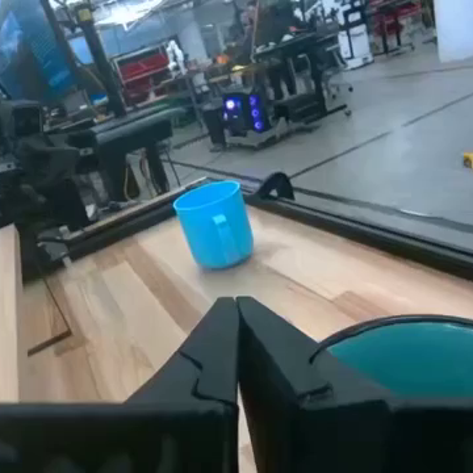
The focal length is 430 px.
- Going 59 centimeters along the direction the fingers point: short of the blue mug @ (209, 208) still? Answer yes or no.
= no
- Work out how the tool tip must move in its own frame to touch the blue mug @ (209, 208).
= 0.9 centimeters right, then 8.4 centimeters down, then 37.3 centimeters forward
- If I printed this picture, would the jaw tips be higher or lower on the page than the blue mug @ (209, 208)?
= lower
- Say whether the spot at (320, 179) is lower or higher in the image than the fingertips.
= higher
